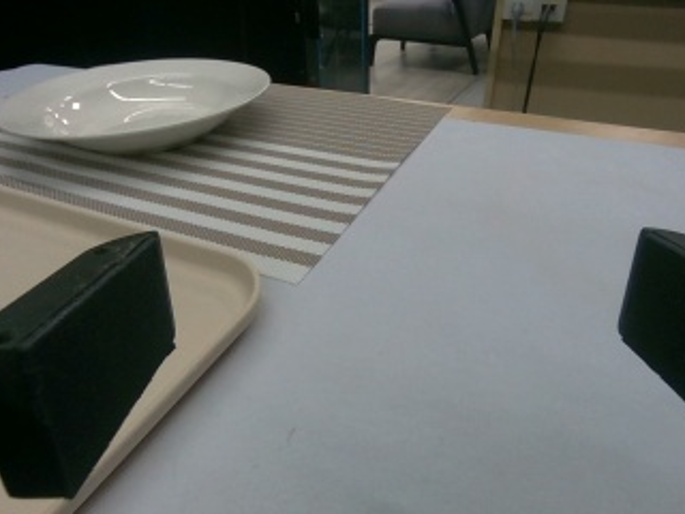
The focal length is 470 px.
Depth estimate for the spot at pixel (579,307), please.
Approximately 20.6 cm.

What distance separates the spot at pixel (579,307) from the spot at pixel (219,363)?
Approximately 16.0 cm.

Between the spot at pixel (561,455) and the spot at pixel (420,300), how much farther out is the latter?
Approximately 6.7 cm.

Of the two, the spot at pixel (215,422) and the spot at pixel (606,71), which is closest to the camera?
The spot at pixel (215,422).

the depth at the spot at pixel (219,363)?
Approximately 19.0 cm.

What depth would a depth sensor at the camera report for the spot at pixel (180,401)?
Approximately 17.6 cm.

